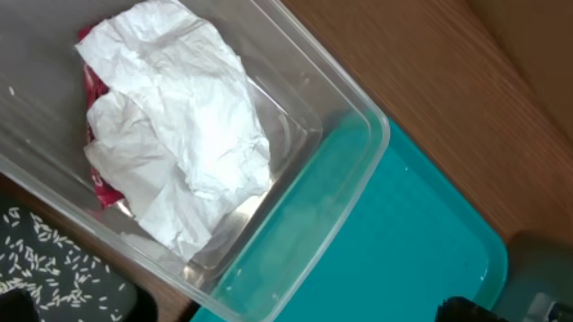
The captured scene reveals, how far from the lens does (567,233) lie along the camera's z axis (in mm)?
603

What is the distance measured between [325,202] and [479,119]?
0.900 feet

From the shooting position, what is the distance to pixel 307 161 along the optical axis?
1.296 feet

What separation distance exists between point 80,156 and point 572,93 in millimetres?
546

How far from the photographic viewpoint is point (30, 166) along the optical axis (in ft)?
0.956

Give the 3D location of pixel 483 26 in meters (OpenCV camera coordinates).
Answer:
(0.227, -0.156, 0.514)

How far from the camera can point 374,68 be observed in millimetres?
444

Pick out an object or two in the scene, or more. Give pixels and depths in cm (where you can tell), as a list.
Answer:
- clear tub (341, 112)
- red packet (95, 86): 27.9 cm
- crumpled napkin (179, 124): 29.7 cm

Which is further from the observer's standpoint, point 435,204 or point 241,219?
point 435,204

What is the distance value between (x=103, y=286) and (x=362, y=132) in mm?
243

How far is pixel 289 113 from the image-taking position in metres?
0.391

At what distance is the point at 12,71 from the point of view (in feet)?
0.943

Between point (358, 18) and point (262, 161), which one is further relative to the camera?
point (358, 18)

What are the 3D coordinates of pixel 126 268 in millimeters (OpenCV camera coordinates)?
(-133, 90, 335)

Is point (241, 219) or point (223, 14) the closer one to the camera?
point (223, 14)

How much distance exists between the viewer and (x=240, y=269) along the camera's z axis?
37.4 centimetres

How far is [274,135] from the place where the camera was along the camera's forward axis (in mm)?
386

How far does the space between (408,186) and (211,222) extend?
0.228 meters
